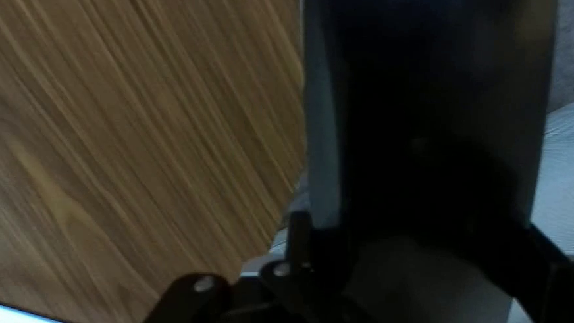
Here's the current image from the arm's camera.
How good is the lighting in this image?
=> It is rather dim, with the dark areas losing most of their detail.
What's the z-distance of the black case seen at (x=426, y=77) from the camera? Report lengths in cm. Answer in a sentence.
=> I'd say 11.7cm.
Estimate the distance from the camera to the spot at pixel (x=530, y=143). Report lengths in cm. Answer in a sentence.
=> It's 12.6cm away.
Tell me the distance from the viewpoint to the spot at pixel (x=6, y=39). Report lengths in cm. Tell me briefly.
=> Approximately 29.0cm.
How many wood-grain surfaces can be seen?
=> One
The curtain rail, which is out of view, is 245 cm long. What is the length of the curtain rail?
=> 245 cm
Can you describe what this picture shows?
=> A close-up from a gripper's camera shows a large, dark, glossy object in front of a brown wood-grain surface, with greyish fabric on the right.
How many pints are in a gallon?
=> 8 pints
